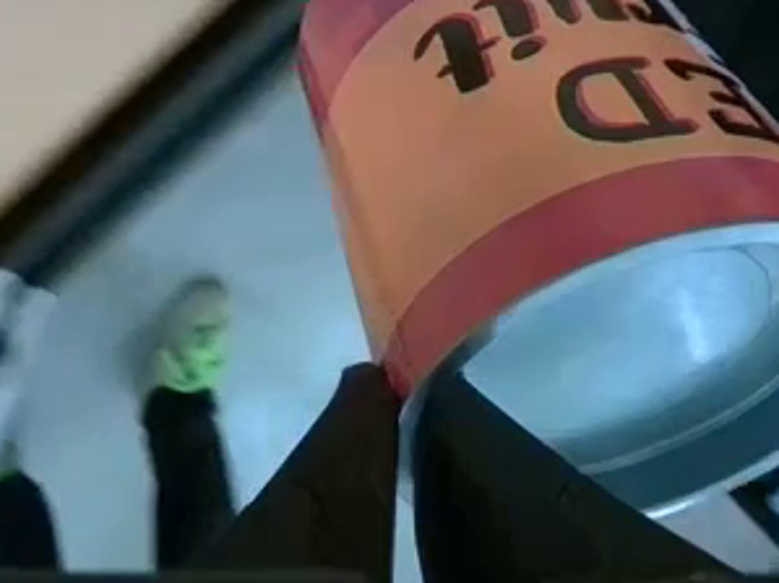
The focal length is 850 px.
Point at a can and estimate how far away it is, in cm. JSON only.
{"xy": [613, 256], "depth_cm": 8.6}
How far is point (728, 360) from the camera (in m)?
0.13
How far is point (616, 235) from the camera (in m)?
0.09
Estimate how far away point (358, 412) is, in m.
0.09
